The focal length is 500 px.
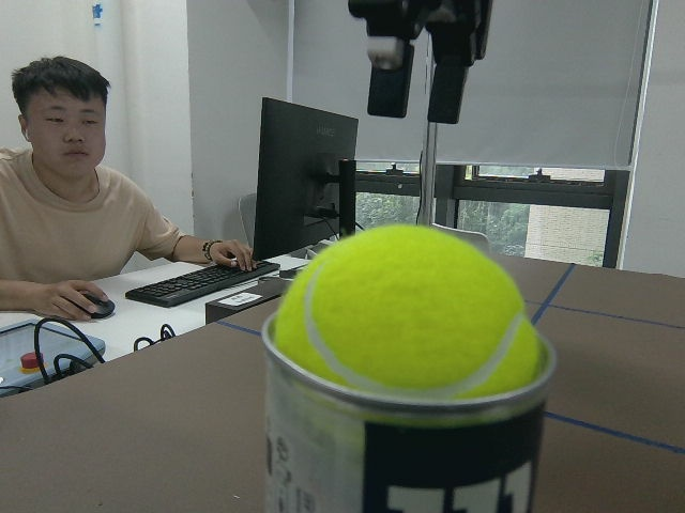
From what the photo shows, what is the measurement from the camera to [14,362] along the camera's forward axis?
0.745m

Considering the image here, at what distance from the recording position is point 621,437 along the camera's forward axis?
1.536 feet

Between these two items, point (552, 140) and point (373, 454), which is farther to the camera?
point (552, 140)

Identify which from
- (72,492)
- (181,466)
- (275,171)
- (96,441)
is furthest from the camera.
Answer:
(275,171)

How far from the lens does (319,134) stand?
115.8 cm

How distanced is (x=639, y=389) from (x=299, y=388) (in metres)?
0.586

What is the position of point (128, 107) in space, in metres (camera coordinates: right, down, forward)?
(-1.001, -0.710, 2.326)

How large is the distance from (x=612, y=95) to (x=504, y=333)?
7.584 ft

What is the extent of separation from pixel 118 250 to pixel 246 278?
14.43 inches

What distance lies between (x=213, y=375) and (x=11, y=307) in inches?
28.60

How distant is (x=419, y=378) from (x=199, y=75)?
2.378m

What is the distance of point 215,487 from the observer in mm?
383

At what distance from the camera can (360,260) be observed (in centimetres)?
11.4

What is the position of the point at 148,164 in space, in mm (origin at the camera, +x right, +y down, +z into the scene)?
(-916, -447, 2343)

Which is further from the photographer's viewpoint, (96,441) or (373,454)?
(96,441)

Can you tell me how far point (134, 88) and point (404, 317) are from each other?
252.0 cm

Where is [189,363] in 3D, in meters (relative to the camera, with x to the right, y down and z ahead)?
(-0.184, 0.127, 0.598)

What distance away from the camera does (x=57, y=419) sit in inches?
18.50

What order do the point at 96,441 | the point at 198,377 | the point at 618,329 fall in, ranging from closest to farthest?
the point at 96,441, the point at 198,377, the point at 618,329

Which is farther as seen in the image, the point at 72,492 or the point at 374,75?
the point at 72,492

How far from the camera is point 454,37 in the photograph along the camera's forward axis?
371 mm

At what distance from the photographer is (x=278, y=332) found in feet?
0.392

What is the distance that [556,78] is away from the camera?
210.5 cm
